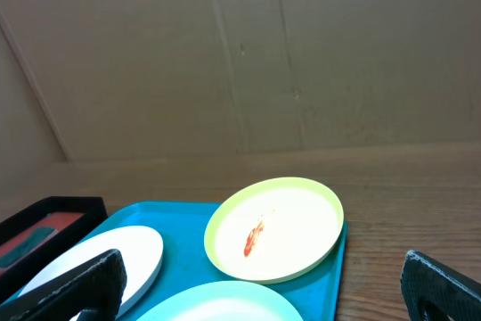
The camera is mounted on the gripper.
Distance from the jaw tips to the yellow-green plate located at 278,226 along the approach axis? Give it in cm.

The yellow-green plate located at 278,226: 25 centimetres.

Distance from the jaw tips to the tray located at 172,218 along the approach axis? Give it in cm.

The tray located at 172,218: 34 centimetres.

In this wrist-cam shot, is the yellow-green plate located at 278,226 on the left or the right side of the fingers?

I'd say right.

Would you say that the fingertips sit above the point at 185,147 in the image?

No.

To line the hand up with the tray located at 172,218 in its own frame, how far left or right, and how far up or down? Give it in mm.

The sideways and vertical offset from the gripper's axis to the tray located at 172,218 is 156 millimetres left and 227 millimetres down.

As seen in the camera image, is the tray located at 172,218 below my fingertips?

No.

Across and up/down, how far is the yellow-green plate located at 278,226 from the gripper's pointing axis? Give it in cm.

Move the gripper 2 centimetres right and 18 centimetres down.

